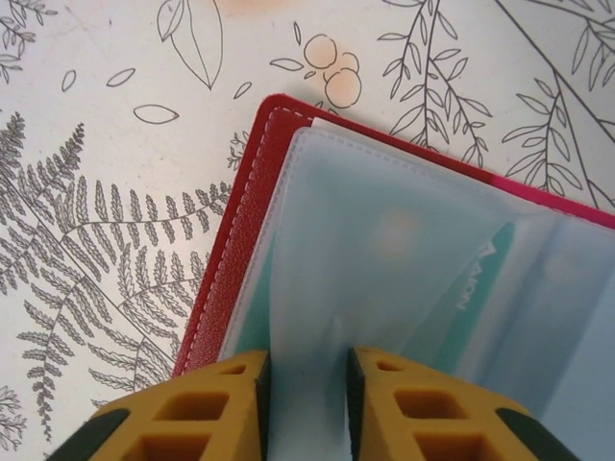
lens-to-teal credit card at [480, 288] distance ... 9cm.
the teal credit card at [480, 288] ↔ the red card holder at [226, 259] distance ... 7cm.
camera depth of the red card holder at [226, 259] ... 10cm.
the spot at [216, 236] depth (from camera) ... 10cm.
